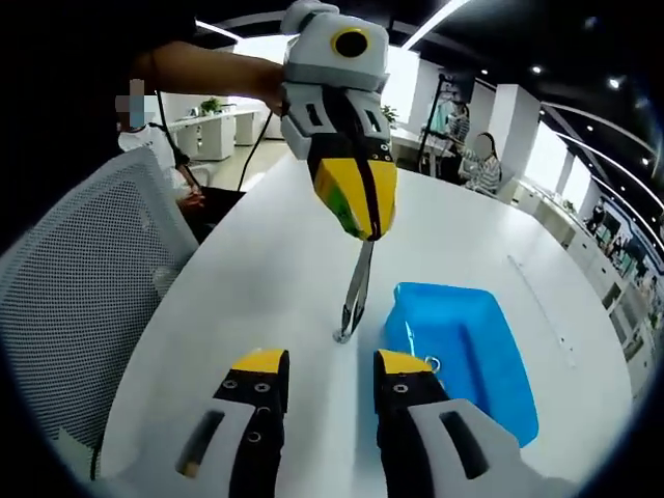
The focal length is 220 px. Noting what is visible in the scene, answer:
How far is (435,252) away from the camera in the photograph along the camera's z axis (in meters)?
0.331

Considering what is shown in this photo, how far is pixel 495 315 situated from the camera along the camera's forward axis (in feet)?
0.576

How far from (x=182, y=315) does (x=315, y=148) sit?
7.75 inches

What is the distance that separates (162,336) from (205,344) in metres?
0.050

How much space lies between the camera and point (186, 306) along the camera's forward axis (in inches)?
7.33

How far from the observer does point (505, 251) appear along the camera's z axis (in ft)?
1.271

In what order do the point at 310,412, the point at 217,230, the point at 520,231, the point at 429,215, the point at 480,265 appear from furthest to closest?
the point at 520,231, the point at 429,215, the point at 480,265, the point at 217,230, the point at 310,412

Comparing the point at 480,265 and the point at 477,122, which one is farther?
the point at 477,122

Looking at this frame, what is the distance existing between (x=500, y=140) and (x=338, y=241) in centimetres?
429.7

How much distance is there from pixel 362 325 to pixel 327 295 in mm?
51

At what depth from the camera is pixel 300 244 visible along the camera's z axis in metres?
0.296

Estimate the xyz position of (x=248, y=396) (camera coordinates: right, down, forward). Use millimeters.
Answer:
(-31, 53, 65)

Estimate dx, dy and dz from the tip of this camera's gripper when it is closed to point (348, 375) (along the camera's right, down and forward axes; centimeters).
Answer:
(0.9, 4.0, 4.0)

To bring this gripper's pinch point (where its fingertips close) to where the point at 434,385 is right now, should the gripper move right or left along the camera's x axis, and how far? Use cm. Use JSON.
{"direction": "right", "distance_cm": 3.7}

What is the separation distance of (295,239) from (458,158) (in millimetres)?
2490

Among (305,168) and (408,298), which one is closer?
(408,298)

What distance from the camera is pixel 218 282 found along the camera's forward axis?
219mm

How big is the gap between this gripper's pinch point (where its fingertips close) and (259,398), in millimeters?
69

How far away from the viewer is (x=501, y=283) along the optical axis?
0.294m

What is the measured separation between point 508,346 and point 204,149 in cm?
381.2

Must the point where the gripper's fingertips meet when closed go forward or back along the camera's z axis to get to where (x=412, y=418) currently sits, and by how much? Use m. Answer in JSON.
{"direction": "back", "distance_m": 0.073}

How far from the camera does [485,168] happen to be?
1618 millimetres

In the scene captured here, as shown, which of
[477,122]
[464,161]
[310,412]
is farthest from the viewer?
[477,122]

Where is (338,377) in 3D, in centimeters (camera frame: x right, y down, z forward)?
(0.5, 10.3, 16.3)

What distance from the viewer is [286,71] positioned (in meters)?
0.120

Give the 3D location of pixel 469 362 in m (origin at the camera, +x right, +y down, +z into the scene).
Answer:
(0.143, 0.114, 0.177)

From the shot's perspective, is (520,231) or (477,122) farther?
(477,122)
